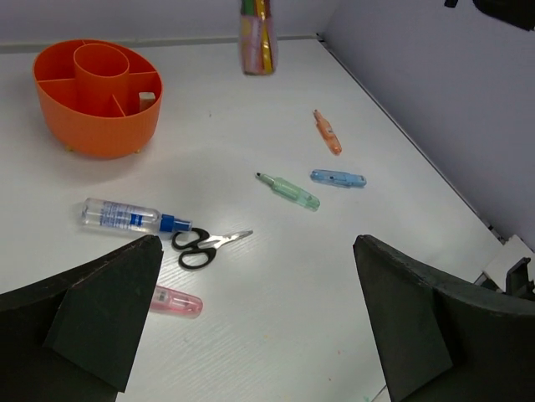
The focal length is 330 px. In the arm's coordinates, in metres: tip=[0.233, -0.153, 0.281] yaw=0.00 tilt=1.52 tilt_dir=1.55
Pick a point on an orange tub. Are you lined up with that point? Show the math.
Orange tub: pixel (89, 81)
Where the gripper would land, going straight down: (176, 356)
Offset right in the image: about -0.158 m
Offset up in the image: about 0.266 m
Image right, in the arm's axes = (cos(yaw), sin(yaw)) = (cos(0.00), sin(0.00)) = (1.000, 0.000)
Image up, in the arm's axes = (-sin(yaw), cos(yaw)) = (0.000, 1.000)
Move = offset right * image right + offset up * image up = -0.158 * (1.000, 0.000) + 0.266 * (0.000, 1.000) = (-0.158, 0.266) m
Goal = tip + move = (0.233, -0.153) + (-0.158, 0.266) = (0.075, 0.113) m
Length of the move = sqrt((-0.158)^2 + 0.266^2) = 0.309 m
Lined up (within 0.02 m)? 0.309 >= 0.02, so no
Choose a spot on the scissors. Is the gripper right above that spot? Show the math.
Scissors: pixel (205, 246)
Where the gripper would land, going straight down: (176, 356)
Offset right in the image: about 0.016 m
Offset up in the image: about 0.139 m
Image right, in the arm's axes = (cos(yaw), sin(yaw)) = (cos(0.00), sin(0.00)) = (1.000, 0.000)
Image up, in the arm's axes = (-sin(yaw), cos(yaw)) = (0.000, 1.000)
Move = offset right * image right + offset up * image up = 0.016 * (1.000, 0.000) + 0.139 * (0.000, 1.000) = (0.016, 0.139) m
Goal = tip + move = (0.233, -0.153) + (0.016, 0.139) = (0.249, -0.014) m
Length of the move = sqrt(0.016^2 + 0.139^2) = 0.140 m
Lined up (within 0.02 m)? 0.140 >= 0.02, so no
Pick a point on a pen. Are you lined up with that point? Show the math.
Pen: pixel (282, 188)
Where the gripper would land, going straight down: (176, 356)
Offset right in the image: about 0.129 m
Offset up in the image: about 0.264 m
Image right, in the arm's axes = (cos(yaw), sin(yaw)) = (cos(0.00), sin(0.00)) = (1.000, 0.000)
Image up, in the arm's axes = (-sin(yaw), cos(yaw)) = (0.000, 1.000)
Move = offset right * image right + offset up * image up = 0.129 * (1.000, 0.000) + 0.264 * (0.000, 1.000) = (0.129, 0.264) m
Goal = tip + move = (0.233, -0.153) + (0.129, 0.264) = (0.362, 0.111) m
Length of the move = sqrt(0.129^2 + 0.264^2) = 0.294 m
Lined up (within 0.02 m)? 0.294 >= 0.02, so no
